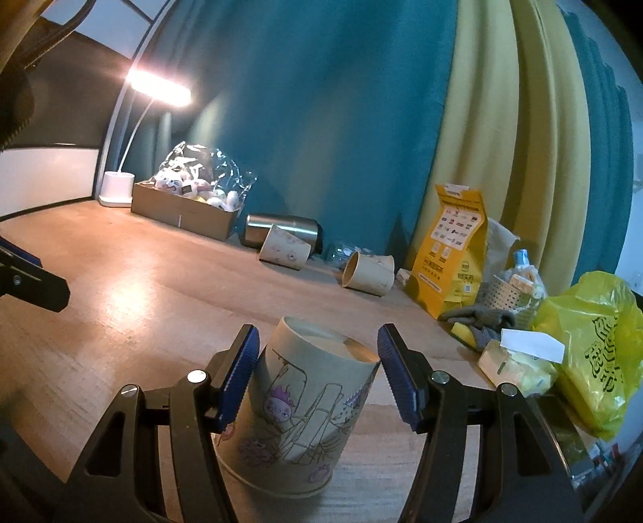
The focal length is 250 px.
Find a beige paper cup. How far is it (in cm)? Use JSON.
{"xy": [371, 274], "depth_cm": 44.3}
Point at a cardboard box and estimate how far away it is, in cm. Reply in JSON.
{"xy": [201, 218], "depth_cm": 46.3}
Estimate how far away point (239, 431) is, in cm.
8.9
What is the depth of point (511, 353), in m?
0.240
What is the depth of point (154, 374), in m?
0.142
